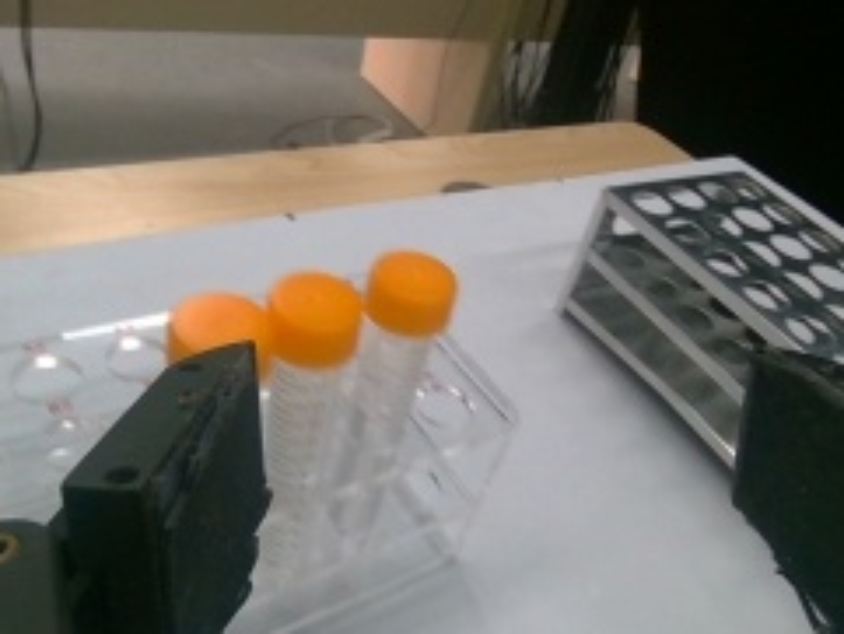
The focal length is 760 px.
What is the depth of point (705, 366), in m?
0.320
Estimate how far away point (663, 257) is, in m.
0.354
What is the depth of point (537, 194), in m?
0.489
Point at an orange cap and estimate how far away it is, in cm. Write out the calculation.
Pixel: (411, 285)
Opposite edges: (369, 294), (453, 294)
Span in pixels = 453 − 369 = 84 px
Actual span ≈ 1.9 cm
Depth = focal length × actual span / span in pixels = 760 × 1.9 / 84 = 17.2 cm
